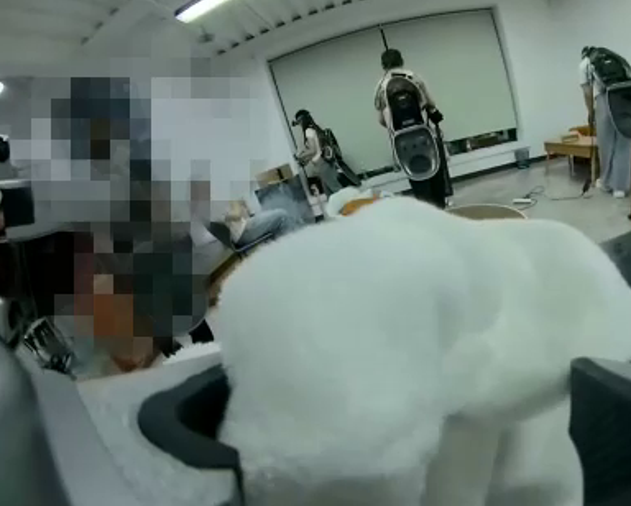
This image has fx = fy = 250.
Operator: Of the spot at (455, 40) and the spot at (214, 145), which is a longer way from the camera?
Robot: spot at (214, 145)
Operator: What's the camera's distance to the spot at (518, 38), in m? Round it. Number only.
Robot: 2.0
Operator: What's the length of the vector from the spot at (567, 148) to the spot at (602, 40), in m? Round it. Number only.
Robot: 2.0
Operator: Which is farther from the spot the photo was taken from, the spot at (245, 235) or the spot at (314, 133)?
Robot: spot at (314, 133)
